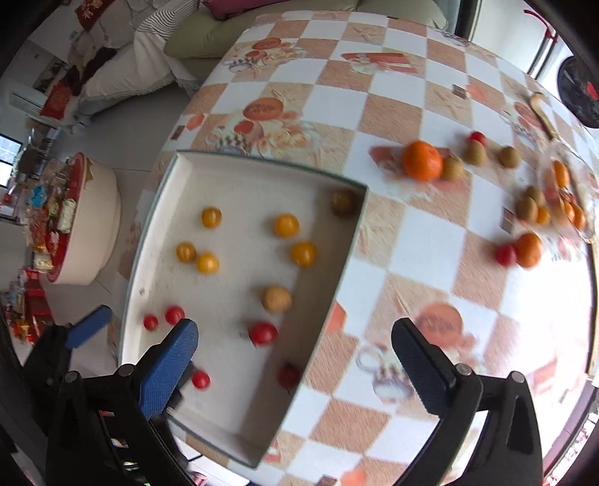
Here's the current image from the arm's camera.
Prompt: Please give distance of the checkered tablecloth located at (x=411, y=254) from the dimpled orange tangerine located at (x=422, y=160). [cm]
Response: 8

Prompt: How much farther than the checkered tablecloth located at (x=411, y=254) is point (x=261, y=87) from the camera? [cm]
Response: 6

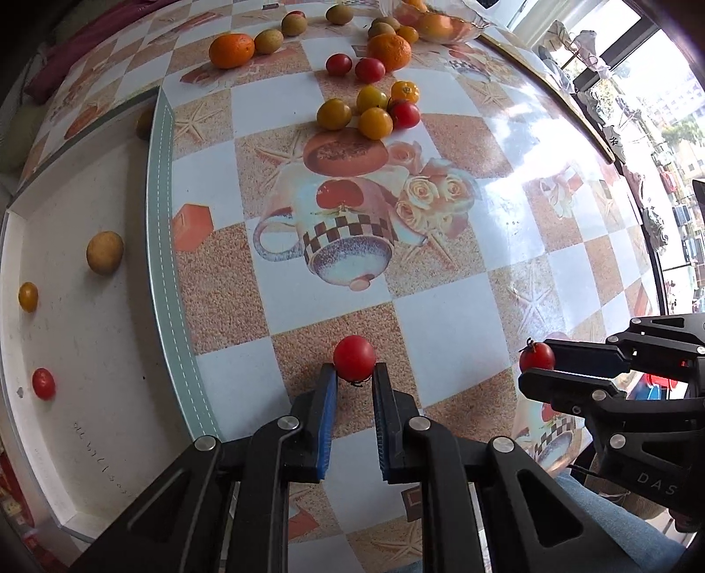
Prompt: Please give distance of the red cherry tomato located at (x=354, y=357) from point (x=309, y=439). [cm]
Response: 5

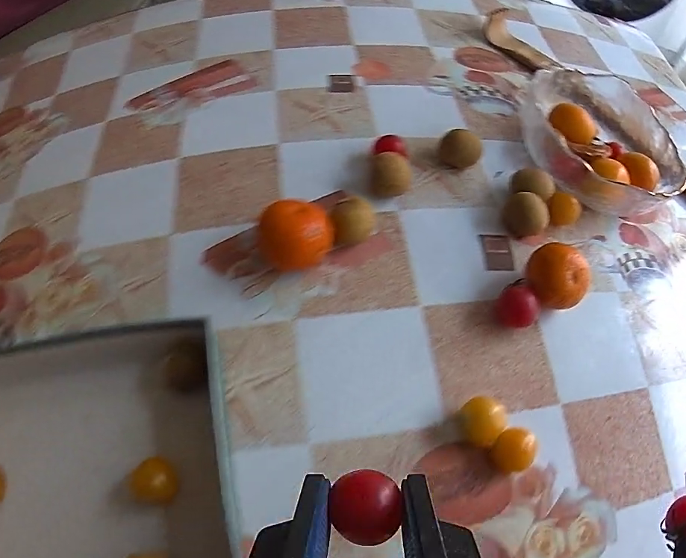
Prompt: Please give distance of point (x=604, y=244) from the red cherry tomato located at (x=365, y=506). [cm]
Response: 25

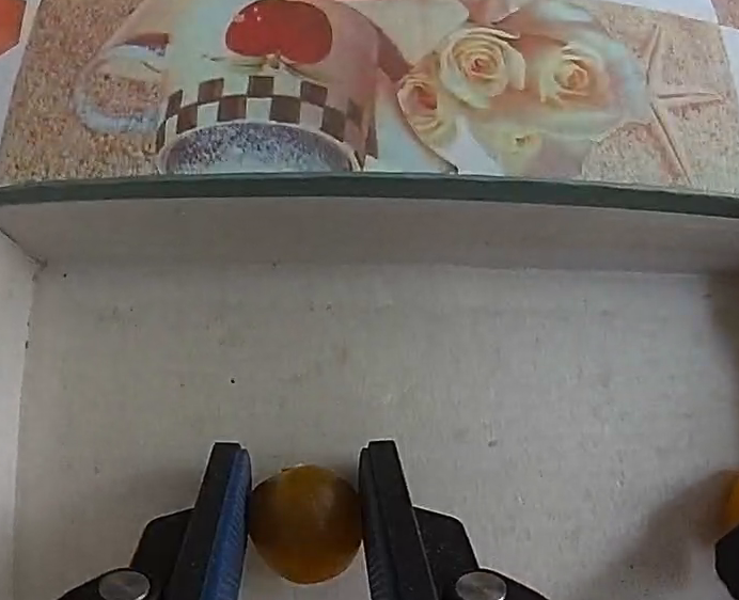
Prompt: Please give distance of point (x=77, y=241) from point (x=516, y=31). [cm]
Response: 12

